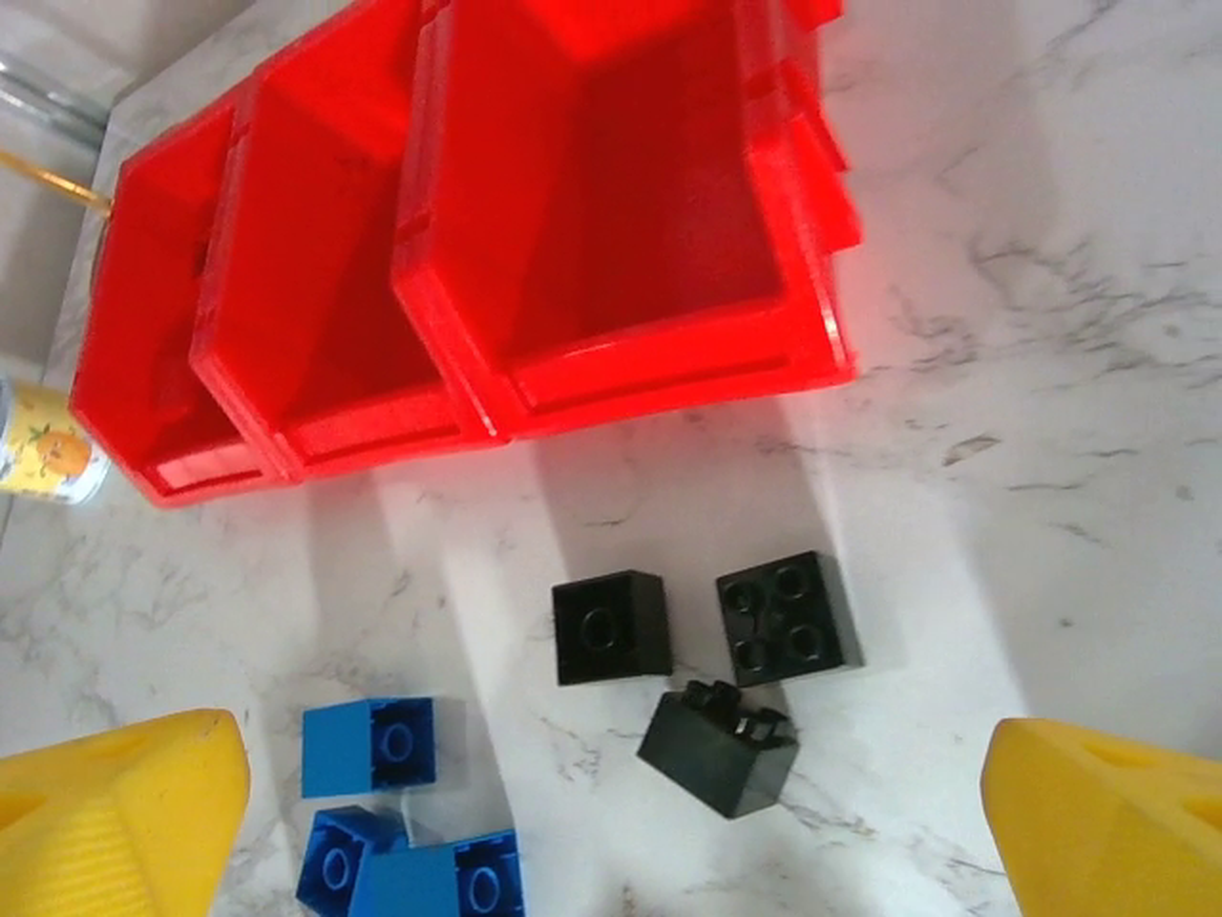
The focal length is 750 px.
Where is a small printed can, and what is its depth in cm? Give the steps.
Location: (52, 459)
Opposite edges: (55, 390), (55, 501)
Span in pixels = 501 - 390 = 111 px
Real span ≈ 7.3 cm
Depth = focal length × real span / span in pixels = 750 × 7.3 / 111 = 49.3 cm
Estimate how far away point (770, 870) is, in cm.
20.9
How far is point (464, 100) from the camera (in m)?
0.25
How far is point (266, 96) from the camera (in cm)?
32.5
